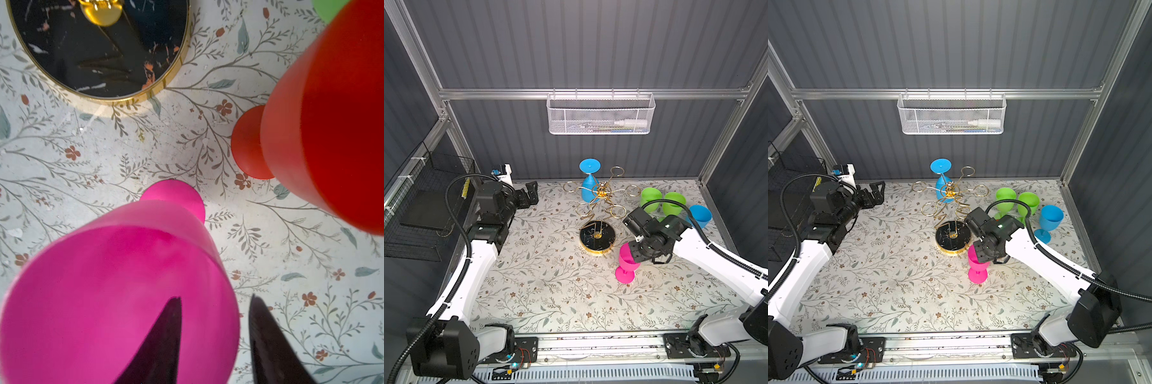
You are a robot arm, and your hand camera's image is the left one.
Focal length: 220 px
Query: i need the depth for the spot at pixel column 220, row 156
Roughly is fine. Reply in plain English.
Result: The range from the camera to the spot at pixel column 220, row 156 is 233 mm.
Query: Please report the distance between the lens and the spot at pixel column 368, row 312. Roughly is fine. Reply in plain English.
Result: The photo places the spot at pixel column 368, row 312 at a depth of 254 mm.
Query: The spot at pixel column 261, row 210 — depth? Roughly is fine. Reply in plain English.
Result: The photo places the spot at pixel column 261, row 210 at a depth of 240 mm.
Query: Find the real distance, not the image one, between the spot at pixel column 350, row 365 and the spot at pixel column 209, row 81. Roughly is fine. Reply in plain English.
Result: The spot at pixel column 350, row 365 and the spot at pixel column 209, row 81 are 380 mm apart.
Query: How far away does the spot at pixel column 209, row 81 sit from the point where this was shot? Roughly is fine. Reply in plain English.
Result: The depth of the spot at pixel column 209, row 81 is 221 mm.
